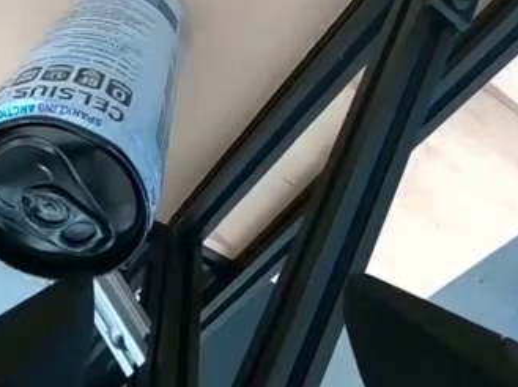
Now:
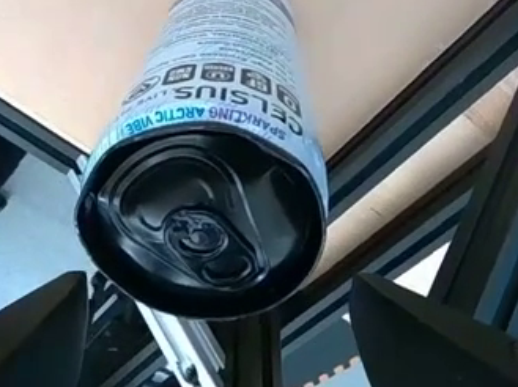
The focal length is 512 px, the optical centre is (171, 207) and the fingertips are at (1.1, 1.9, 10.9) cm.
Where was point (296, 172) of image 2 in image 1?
[112, 153]
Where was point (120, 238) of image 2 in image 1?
out of view
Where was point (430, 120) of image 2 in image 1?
[308, 106]
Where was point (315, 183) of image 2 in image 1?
[131, 161]
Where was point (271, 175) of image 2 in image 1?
[96, 157]
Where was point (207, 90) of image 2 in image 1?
[40, 89]
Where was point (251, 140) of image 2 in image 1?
[70, 129]
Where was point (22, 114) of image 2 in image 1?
out of view
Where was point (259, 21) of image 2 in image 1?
[120, 21]
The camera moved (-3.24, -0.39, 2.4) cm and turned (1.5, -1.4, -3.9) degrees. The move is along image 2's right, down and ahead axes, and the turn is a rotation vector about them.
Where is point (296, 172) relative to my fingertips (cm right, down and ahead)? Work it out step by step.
Same point in image 1: (112, 153)
Lens distortion: small
Without the rotation = (112, 153) rotated by (-1.5, 1.4, 3.9) degrees = (128, 163)
Disparity in x = 128 − 296 = -168 px
Pixels from centre = 128 − 171 = -43 px
Depth = (focal length × move right − pixels from centre × move ahead) ÷ disparity = (512 × (-3.24) − (-43) × 2.4) ÷ (-168) = (-1658.88 − (-103.2)) ÷ (-168) = -1555.68 ÷ (-168) = 9.3 cm
Right of the camera = (x − centre x) × depth ÷ focal length = (296 − 171) × 9.3 ÷ 512 = 2.3 cm
Down from the camera = (y − centre y) × depth ÷ focal length = (172 − 207) × 9.3 ÷ 512 = -0.6 cm
From the fingertips = (right, down, depth) − fingertips = (2.3, -0.6, 9.3) − (1.1, 1.9, 10.9) = (1.2, -2.5, -1.6) cm
Would closing now pinch that exact spot? no
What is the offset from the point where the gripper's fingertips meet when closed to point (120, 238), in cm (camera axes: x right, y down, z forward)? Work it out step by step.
Same point in image 1: out of view, so can't triangulate
Depth by eye ≈ 10.6 cm
Right of the camera = (x − centre x) × depth ÷ focal length = (120 − 171) × 10.6 ÷ 512 = -1.1 cm
Down from the camera = (y − centre y) × depth ÷ focal length = (238 − 207) × 10.6 ÷ 512 = 0.6 cm
From the fingertips = (right, down, depth) − fingertips = (-1.1, 0.6, 10.6) − (1.1, 1.9, 10.9) = (-2.2, -1.3, -0.3) cm
Would closing now pinch that exact spot? maybe
